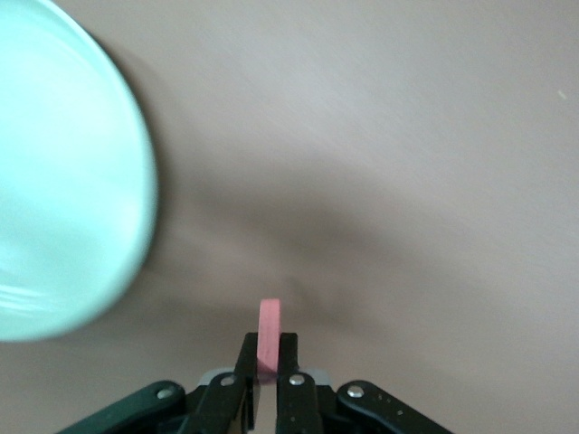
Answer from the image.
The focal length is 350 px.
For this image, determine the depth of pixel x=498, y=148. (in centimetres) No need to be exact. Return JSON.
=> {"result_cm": 19}
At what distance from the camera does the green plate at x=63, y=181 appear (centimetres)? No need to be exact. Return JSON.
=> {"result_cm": 21}
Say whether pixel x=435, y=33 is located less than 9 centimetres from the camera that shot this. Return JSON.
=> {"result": false}
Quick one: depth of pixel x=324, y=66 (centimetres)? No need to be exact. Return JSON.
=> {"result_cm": 19}
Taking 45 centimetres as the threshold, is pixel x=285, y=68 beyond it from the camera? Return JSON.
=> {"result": false}
